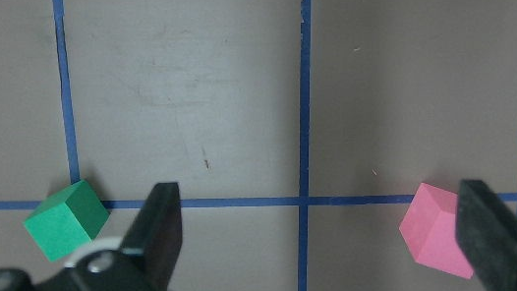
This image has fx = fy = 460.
### Someone named the side of the pink foam cube seen at (x=429, y=223) that the green cube seen at (x=71, y=217) is on and got it wrong. Which side did they name, right or left?
right

### If the green cube seen at (x=71, y=217) were pushed sideways until it fit snugly against the pink foam cube seen at (x=429, y=223), which way would it travel in the photo, left or right?
right

